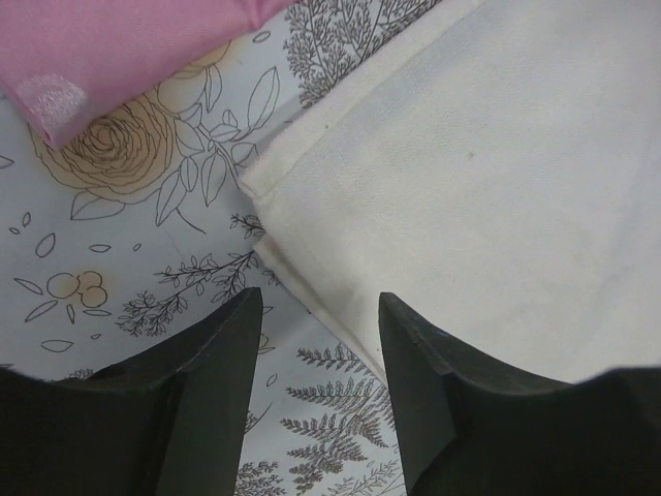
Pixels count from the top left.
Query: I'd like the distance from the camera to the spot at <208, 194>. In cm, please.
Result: Close to 13.6cm.
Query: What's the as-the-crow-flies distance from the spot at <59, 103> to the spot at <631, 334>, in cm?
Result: Approximately 30.5cm.
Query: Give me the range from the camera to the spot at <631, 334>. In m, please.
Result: Maybe 0.244m.
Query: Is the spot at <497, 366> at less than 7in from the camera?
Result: Yes
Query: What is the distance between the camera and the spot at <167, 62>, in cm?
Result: Roughly 11.2cm.
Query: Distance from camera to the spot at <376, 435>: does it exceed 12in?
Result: No
